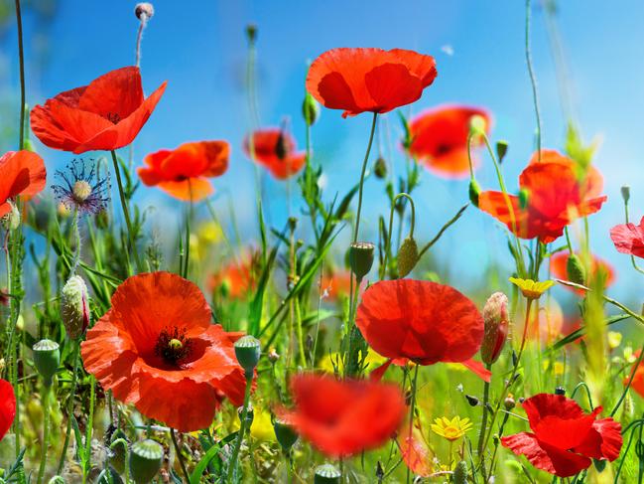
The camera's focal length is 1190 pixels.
| the red poppy flower seen at x=165, y=352 measured width | 6 centimetres |
| camera depth of the yellow flower seen at x=532, y=287 | 49 centimetres |
